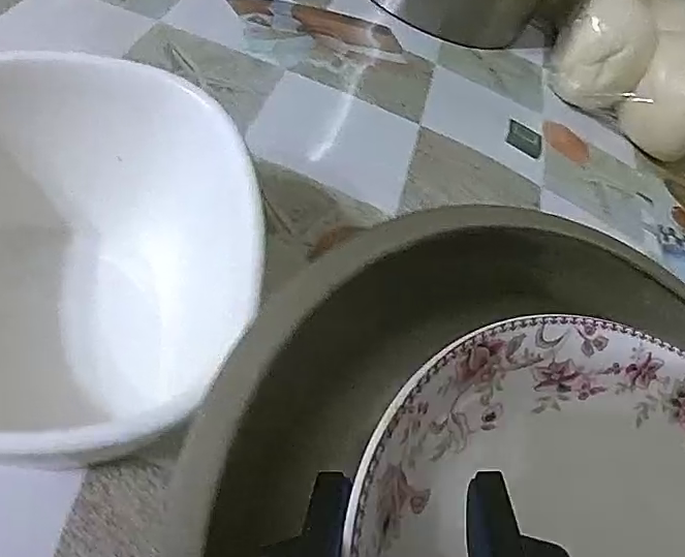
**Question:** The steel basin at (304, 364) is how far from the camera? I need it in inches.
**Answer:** The range from the camera to the steel basin at (304, 364) is 5.4 inches.

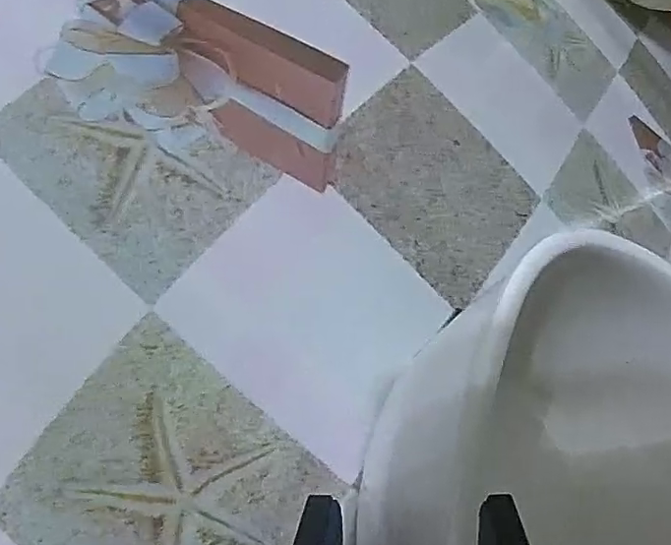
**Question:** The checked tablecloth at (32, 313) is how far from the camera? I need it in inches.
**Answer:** The range from the camera to the checked tablecloth at (32, 313) is 4.9 inches.

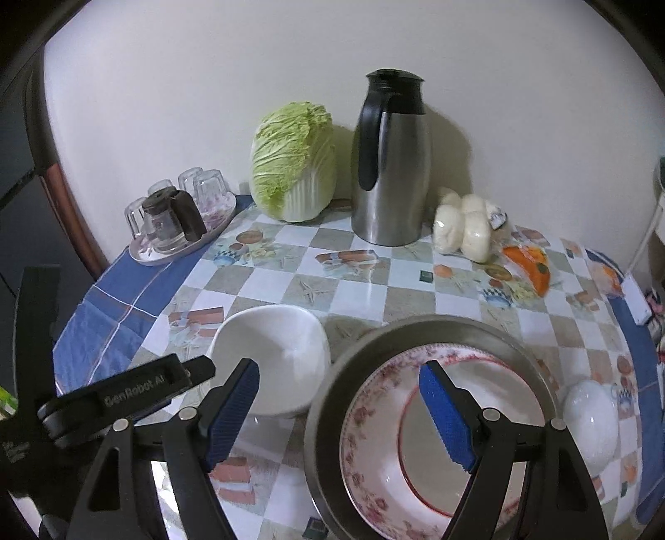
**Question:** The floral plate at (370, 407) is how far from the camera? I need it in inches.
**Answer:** The range from the camera to the floral plate at (370, 407) is 7.7 inches.

